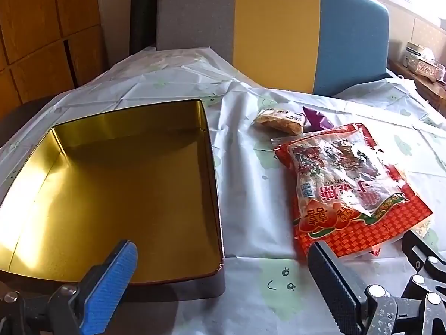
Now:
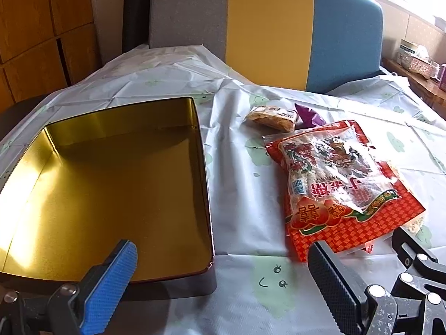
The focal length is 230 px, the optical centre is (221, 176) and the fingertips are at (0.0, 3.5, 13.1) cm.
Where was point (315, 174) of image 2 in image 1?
[323, 177]
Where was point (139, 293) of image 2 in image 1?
[146, 295]
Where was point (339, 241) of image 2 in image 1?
[347, 244]
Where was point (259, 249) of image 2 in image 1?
[267, 252]
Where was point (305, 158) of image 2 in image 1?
[313, 161]
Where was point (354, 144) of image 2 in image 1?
[362, 148]
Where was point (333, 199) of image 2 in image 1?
[342, 202]
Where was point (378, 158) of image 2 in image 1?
[385, 161]
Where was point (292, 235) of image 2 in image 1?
[300, 238]
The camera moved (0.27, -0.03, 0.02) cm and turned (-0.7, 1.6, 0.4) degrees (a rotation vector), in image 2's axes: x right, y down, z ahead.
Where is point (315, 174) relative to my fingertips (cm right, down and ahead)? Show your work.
Match in image 1: (323, 177)
Lens distortion: small
Without the rotation = (323, 177) rotated by (0.7, -1.6, -0.4) degrees = (315, 174)
Disparity in x = 315 - 315 = 0 px, too small to triangulate
Depth by eye ≈ 24.6 cm
Right of the camera ≈ 10.7 cm
Down from the camera ≈ -0.2 cm
Offset = (right, down, depth) - fingertips = (10.7, -0.2, 24.6) - (0.0, 3.5, 13.1) = (10.7, -3.7, 11.5) cm
Would the fingertips close on that exact spot? no
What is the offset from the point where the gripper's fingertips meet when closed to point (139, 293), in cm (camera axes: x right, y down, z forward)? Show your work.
Match in image 1: (146, 295)
Lens distortion: too large to triangulate
Depth by eye ≈ 15.3 cm
Right of the camera ≈ -6.3 cm
Down from the camera ≈ 9.0 cm
Offset = (right, down, depth) - fingertips = (-6.3, 9.0, 15.3) - (0.0, 3.5, 13.1) = (-6.3, 5.5, 2.2) cm
Would the fingertips close on that exact spot? no
